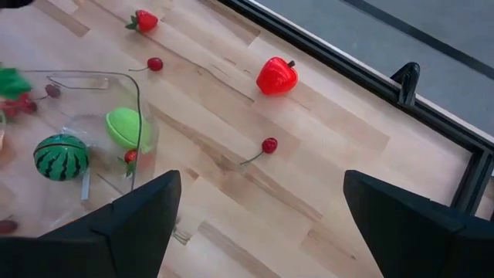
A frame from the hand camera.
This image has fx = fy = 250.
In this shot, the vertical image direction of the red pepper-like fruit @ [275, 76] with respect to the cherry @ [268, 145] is up.
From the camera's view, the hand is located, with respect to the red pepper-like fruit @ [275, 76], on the left.
